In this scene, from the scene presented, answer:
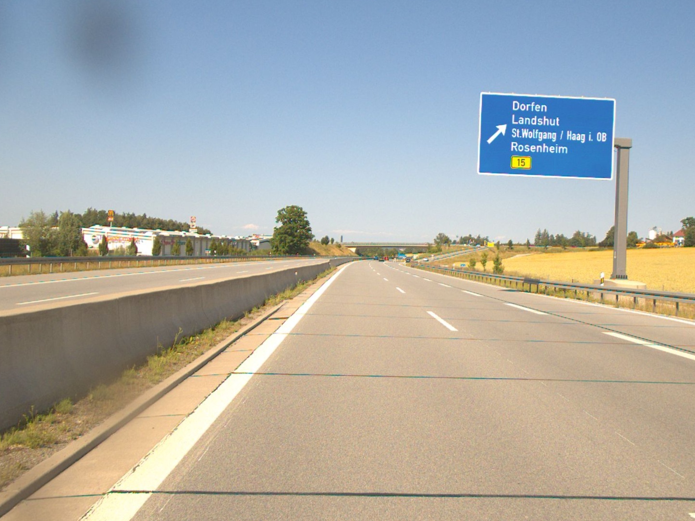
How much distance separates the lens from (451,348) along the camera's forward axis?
13197mm

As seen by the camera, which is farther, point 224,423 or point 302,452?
point 224,423

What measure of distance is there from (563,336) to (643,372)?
202 inches

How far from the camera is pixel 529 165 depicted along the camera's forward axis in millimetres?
39318

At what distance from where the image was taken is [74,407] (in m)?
7.31

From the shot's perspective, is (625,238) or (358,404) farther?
(625,238)

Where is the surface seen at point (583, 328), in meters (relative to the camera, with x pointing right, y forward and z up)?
(5.61, 18.19, -1.55)

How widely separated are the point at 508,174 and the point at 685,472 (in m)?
34.7

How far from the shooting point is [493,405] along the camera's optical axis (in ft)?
26.7

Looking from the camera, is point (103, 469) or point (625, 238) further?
point (625, 238)

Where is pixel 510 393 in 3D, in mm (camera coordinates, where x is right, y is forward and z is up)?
(1877, 8862, -1459)

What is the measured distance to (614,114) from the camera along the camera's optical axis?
129 ft

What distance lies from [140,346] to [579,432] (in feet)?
19.8

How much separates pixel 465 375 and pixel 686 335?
885 centimetres

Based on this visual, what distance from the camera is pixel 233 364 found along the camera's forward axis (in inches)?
434

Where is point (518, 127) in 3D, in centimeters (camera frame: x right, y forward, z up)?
(877, 3926, 646)

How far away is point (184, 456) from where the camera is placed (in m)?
5.95

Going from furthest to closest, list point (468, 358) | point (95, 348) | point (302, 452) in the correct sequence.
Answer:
1. point (468, 358)
2. point (95, 348)
3. point (302, 452)

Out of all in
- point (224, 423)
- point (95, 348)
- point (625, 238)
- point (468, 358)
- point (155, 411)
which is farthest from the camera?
point (625, 238)

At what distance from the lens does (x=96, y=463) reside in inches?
233

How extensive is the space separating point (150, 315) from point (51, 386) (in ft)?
12.6

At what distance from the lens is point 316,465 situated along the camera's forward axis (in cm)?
584

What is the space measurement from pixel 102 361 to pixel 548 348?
780 centimetres
